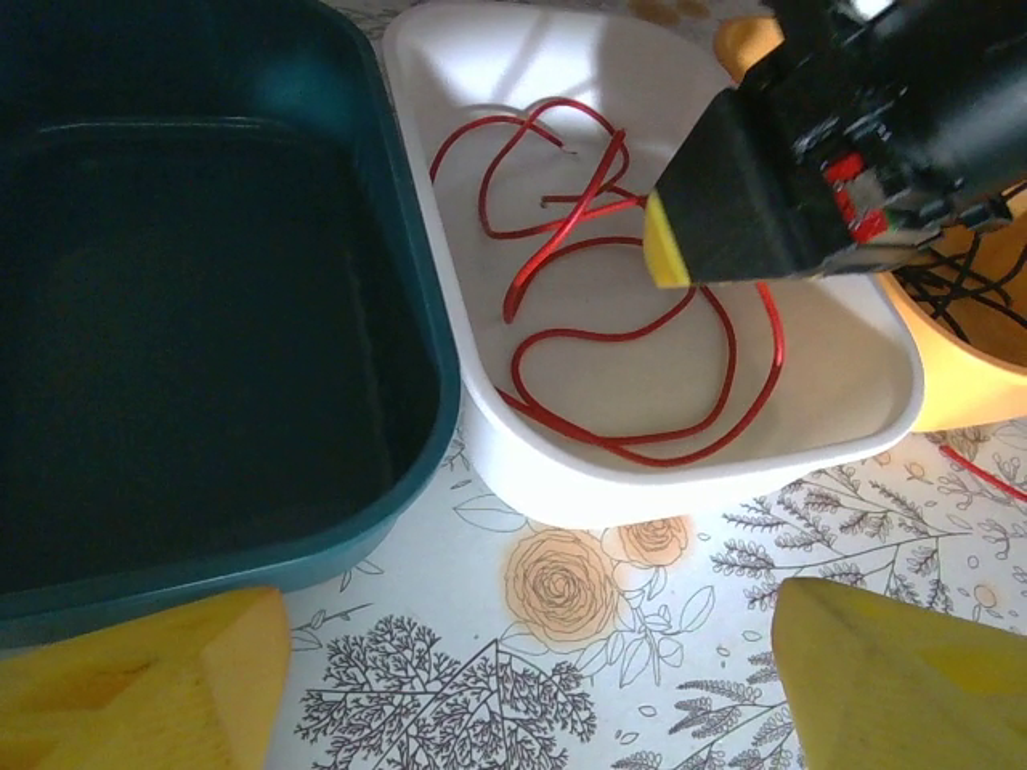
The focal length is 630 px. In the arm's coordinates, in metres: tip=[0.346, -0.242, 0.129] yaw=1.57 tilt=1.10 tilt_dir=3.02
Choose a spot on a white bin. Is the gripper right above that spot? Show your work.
White bin: pixel (594, 483)
Going straight down, the gripper lands at: (446, 726)
Error right in the picture ≈ 0.028 m
Error up in the picture ≈ 0.048 m
Picture right, in the arm's axes = (cos(yaw), sin(yaw)) = (cos(1.57), sin(1.57)) = (0.001, 1.000)
Picture up, in the arm's axes = (-sin(yaw), cos(yaw)) = (-1.000, 0.001)
Move = error right * picture right + error up * picture up = 0.028 * (0.001, 1.000) + 0.048 * (-1.000, 0.001) = (-0.048, 0.028) m
New position = tip + move = (0.346, -0.242) + (-0.048, 0.028) = (0.298, -0.214) m
Length of the move = sqrt((-0.048)^2 + 0.028^2) = 0.056 m
Lined up (within 0.02 m)? 0.056 >= 0.02, so no
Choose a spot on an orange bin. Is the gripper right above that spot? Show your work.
Orange bin: pixel (963, 393)
Going straight down, the gripper lands at: (446, 726)
Error right in the picture ≈ 0.188 m
Error up in the picture ≈ 0.111 m
Picture right, in the arm's axes = (cos(yaw), sin(yaw)) = (cos(1.57), sin(1.57)) = (0.001, 1.000)
Picture up, in the arm's axes = (-sin(yaw), cos(yaw)) = (-1.000, 0.001)
Move = error right * picture right + error up * picture up = 0.188 * (0.001, 1.000) + 0.111 * (-1.000, 0.001) = (-0.111, 0.188) m
New position = tip + move = (0.346, -0.242) + (-0.111, 0.188) = (0.235, -0.054) m
Length of the move = sqrt((-0.111)^2 + 0.188^2) = 0.218 m
Lined up (within 0.02 m)? 0.218 >= 0.02, so no
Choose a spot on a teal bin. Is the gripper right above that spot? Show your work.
Teal bin: pixel (403, 289)
Going straight down, the gripper lands at: (446, 726)
Error right in the picture ≈ -0.027 m
Error up in the picture ≈ 0.117 m
Picture right, in the arm's axes = (cos(yaw), sin(yaw)) = (cos(1.57), sin(1.57)) = (0.001, 1.000)
Picture up, in the arm's axes = (-sin(yaw), cos(yaw)) = (-1.000, 0.001)
Move = error right * picture right + error up * picture up = -0.027 * (0.001, 1.000) + 0.117 * (-1.000, 0.001) = (-0.117, -0.027) m
New position = tip + move = (0.346, -0.242) + (-0.117, -0.027) = (0.229, -0.269) m
Length of the move = sqrt((-0.117)^2 + (-0.027)^2) = 0.120 m
Lined up (within 0.02 m)? 0.120 >= 0.02, so no
